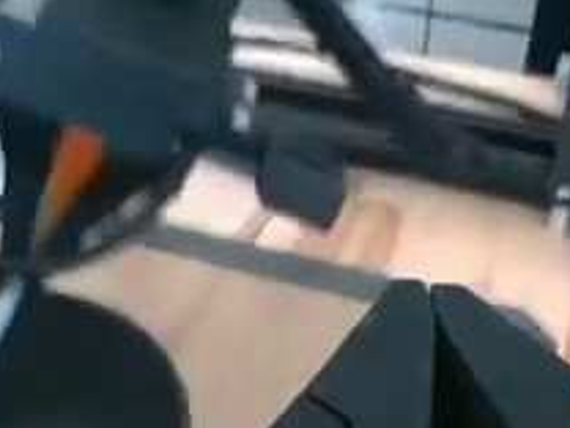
[request] Estimate, in the real 3D scene, the distance from the surface at (94, 78) to the surface at (154, 286). Answer in a sentence.
[reply] Taking depth into account, the surface at (94, 78) and the surface at (154, 286) are 0.212 meters apart.
[request] I want to know how far the surface at (160, 231) is from the surface at (371, 248). Answer in a sentence.
[reply] The estimated distance from the surface at (371, 248) to the surface at (160, 231) is 0.120 meters.
[request] The surface at (382, 379) — depth? Answer in a sentence.
[reply] Relative to the camera, the surface at (382, 379) sits at a depth of 0.078 meters.
[request] Which is further off, the surface at (94, 78) or the surface at (371, 248)? Answer in a sentence.
[reply] For the surface at (94, 78) versus the surface at (371, 248), the deeper object is the surface at (371, 248).
[request] What distance is there between the surface at (382, 379) and the surface at (50, 262)? Answer in a sentence.
[reply] The segment joining the surface at (382, 379) and the surface at (50, 262) has a length of 0.269 meters.
[request] What margin of depth does the surface at (160, 231) have over the surface at (154, 50)? Answer in a sentence.
[reply] The difference in camera distance, the surface at (160, 231) minus the surface at (154, 50), is 0.234 meters.
[request] Which is the closer of the two, the surface at (154, 286) or the surface at (50, 262)? Answer in a sentence.
[reply] From the camera's viewpoint, the closer of the surface at (154, 286) and the surface at (50, 262) is the surface at (50, 262).
